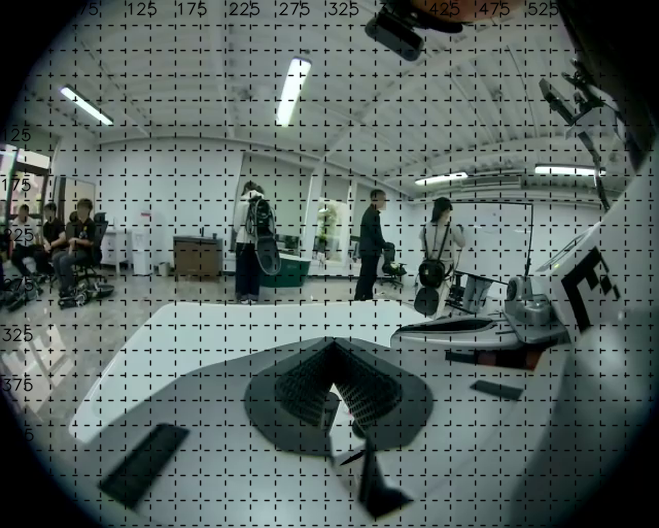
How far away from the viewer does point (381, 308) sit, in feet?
About 3.4 feet from the camera.
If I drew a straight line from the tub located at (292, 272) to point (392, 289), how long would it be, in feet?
Estimated: 7.8 feet.
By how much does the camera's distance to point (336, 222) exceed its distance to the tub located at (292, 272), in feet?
My estimate is 3.5 feet.
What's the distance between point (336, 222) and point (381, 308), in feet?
The distance is about 10.2 feet.
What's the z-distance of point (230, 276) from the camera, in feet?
Looks like 8.9 feet.
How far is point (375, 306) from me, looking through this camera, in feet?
The camera is 3.4 feet from point (375, 306).
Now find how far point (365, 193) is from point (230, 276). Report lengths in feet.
I'd say 12.4 feet.
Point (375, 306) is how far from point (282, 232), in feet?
About 9.4 feet.
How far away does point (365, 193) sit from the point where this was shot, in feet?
12.9 feet from the camera.
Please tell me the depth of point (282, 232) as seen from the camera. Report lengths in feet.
Depth: 11.0 feet.
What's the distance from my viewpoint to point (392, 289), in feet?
It's about 11.8 feet away.
